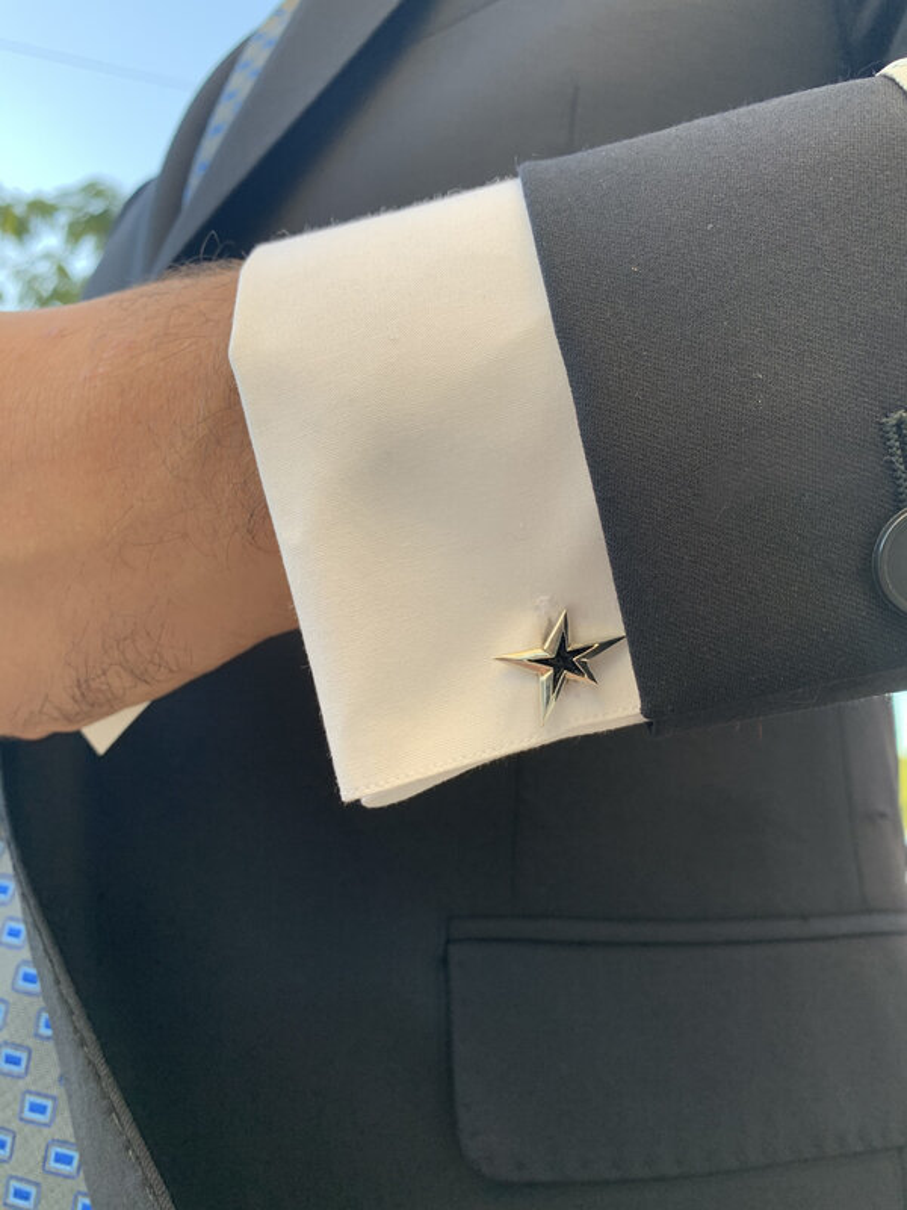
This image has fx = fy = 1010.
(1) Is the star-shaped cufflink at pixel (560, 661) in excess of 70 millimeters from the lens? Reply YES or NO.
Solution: YES.
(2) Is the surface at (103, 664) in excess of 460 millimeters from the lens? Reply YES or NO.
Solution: NO.
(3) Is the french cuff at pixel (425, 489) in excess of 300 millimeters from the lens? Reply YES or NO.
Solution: NO.
